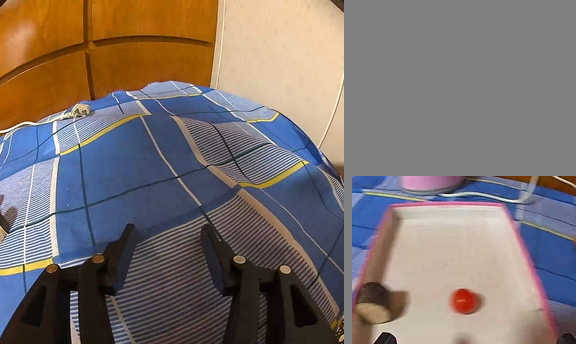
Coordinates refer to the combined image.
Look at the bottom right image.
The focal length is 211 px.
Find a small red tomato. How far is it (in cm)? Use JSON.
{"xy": [463, 300], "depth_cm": 20.1}
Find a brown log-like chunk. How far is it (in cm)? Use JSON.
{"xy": [374, 303], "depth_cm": 17.6}
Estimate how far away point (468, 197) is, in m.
0.404
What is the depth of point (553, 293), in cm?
25.3
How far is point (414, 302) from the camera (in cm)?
22.0
